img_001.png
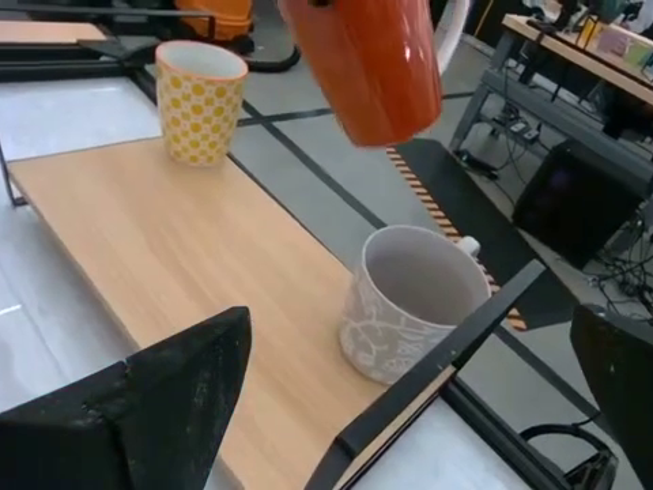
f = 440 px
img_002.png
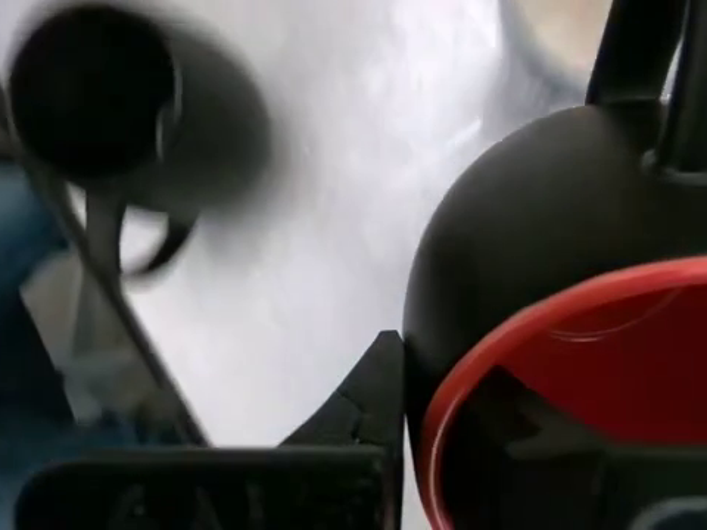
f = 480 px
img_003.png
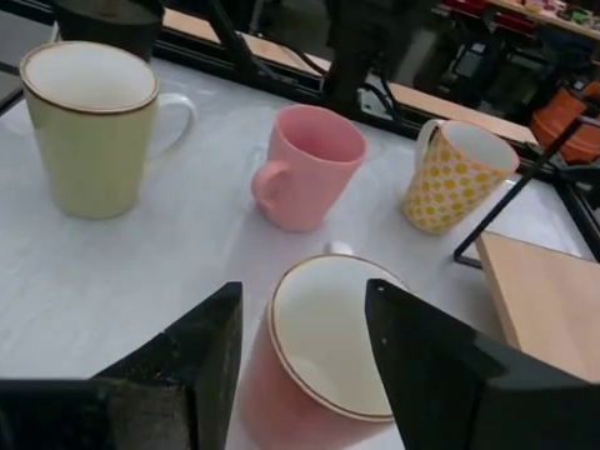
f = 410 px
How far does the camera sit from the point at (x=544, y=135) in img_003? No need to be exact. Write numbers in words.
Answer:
one hundred five inches
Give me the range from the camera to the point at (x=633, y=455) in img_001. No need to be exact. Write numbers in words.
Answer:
three inches
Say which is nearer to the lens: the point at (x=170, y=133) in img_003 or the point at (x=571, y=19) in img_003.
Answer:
the point at (x=170, y=133) in img_003
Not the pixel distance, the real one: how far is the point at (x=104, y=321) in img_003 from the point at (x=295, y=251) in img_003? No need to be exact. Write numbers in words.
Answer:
seven inches
